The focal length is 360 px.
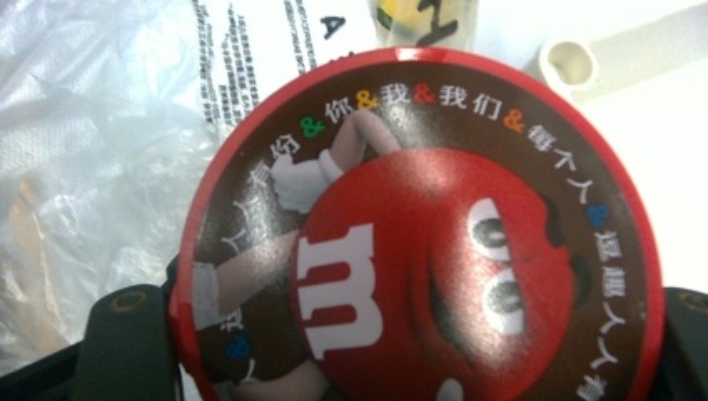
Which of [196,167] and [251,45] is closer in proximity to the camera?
[196,167]

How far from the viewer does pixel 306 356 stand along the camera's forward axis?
2.38 inches

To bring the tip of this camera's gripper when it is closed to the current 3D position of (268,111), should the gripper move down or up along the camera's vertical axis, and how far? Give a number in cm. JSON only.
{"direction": "up", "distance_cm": 2.2}

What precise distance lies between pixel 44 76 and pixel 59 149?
29mm

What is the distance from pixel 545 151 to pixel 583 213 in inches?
0.48

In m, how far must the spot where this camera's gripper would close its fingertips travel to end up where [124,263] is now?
0.10

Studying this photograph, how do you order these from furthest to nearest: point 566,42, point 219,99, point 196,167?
point 219,99 → point 196,167 → point 566,42

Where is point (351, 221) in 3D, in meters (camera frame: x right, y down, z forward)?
(0.000, 0.004, 0.063)

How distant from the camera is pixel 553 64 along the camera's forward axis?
4.54 inches

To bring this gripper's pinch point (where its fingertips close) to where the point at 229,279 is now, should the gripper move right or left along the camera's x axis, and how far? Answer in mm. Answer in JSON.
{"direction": "left", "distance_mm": 30}

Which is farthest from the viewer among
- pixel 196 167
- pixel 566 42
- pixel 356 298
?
pixel 196 167

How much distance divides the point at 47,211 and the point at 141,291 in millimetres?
106

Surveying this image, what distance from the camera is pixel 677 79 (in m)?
0.20

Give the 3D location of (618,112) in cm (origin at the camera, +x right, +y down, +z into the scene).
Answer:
(14.6, -4.8, 19.8)

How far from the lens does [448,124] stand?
64 millimetres

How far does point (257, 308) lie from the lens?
61 millimetres

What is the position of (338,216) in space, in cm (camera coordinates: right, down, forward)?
(-0.3, 0.3, 6.3)

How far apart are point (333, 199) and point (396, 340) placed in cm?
2.6

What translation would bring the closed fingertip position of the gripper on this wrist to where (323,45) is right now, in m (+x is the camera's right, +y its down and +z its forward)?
(-0.025, -0.089, 0.082)

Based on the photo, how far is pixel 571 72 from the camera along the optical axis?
0.12m

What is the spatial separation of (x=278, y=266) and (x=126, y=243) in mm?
111

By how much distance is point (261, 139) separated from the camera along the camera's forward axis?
6.4 cm

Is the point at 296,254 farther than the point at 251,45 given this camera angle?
No

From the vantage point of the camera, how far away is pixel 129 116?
5.64 inches

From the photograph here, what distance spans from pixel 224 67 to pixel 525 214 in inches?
6.84

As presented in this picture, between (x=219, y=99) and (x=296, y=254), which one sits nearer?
(x=296, y=254)

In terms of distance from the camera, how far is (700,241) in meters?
0.19
